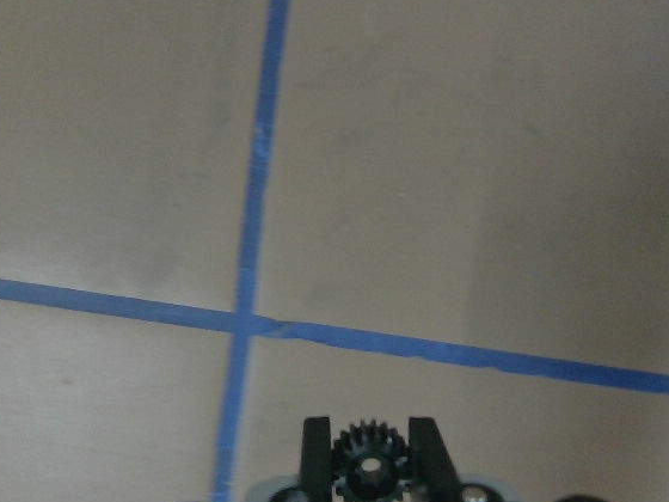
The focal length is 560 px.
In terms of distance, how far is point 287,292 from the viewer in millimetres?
272

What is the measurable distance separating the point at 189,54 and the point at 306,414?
185 mm

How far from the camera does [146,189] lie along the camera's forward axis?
270mm

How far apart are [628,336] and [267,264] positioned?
18.1 centimetres

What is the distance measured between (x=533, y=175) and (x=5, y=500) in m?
0.305

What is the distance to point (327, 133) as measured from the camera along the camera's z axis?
271mm

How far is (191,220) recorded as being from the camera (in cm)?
27.1

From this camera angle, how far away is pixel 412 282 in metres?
0.272

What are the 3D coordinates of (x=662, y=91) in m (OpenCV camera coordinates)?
(0.161, -0.078, 0.273)

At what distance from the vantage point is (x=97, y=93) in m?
0.270

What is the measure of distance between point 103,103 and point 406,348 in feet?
0.625

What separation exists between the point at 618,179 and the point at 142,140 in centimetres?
23.3

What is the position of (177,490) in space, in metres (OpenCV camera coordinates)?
(-0.077, 0.118, 0.272)

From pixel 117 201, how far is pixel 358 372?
0.145m

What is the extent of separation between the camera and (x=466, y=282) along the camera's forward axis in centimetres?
27.3

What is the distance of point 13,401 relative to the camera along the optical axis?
0.271 m

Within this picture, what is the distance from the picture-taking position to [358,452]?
5.35 inches

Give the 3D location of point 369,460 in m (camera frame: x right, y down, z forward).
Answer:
(0.009, 0.052, 0.138)
